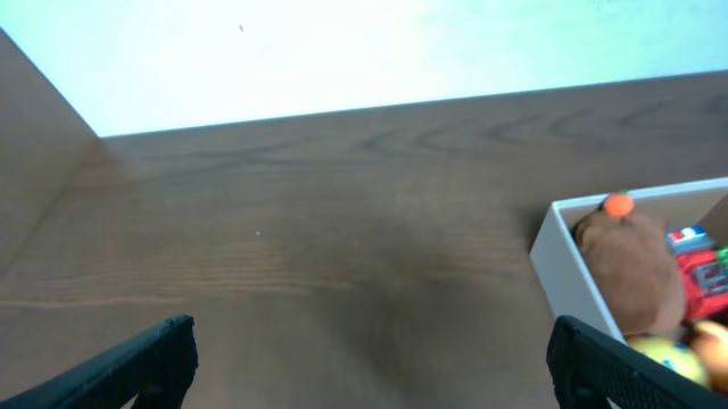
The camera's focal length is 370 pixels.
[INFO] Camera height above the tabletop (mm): 398
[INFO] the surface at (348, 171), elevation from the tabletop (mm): 0
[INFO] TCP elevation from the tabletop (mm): 303
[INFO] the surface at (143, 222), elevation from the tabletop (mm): 0
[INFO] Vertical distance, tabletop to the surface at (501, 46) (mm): 84
